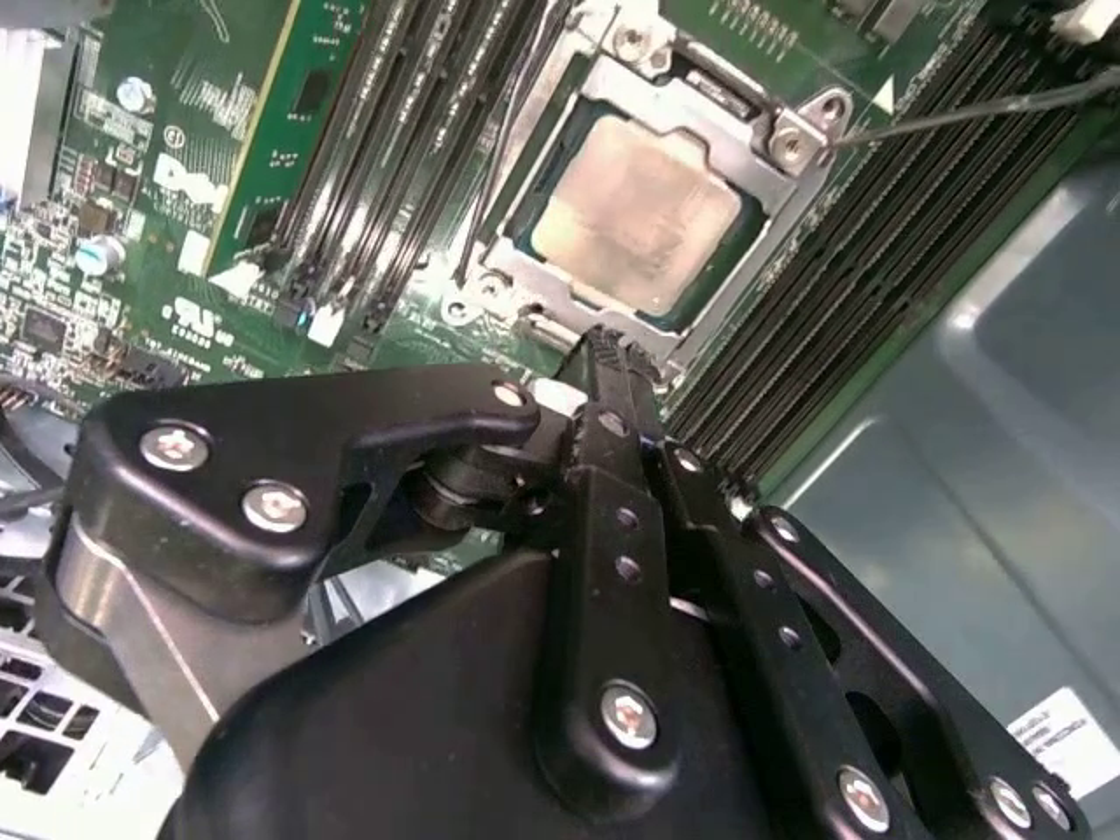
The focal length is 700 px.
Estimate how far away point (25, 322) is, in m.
0.199
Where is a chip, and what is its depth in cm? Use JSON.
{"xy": [636, 219], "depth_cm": 17.5}
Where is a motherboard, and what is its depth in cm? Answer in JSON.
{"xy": [254, 188], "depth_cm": 15.3}
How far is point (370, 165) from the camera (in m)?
0.173
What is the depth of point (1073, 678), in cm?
12.6
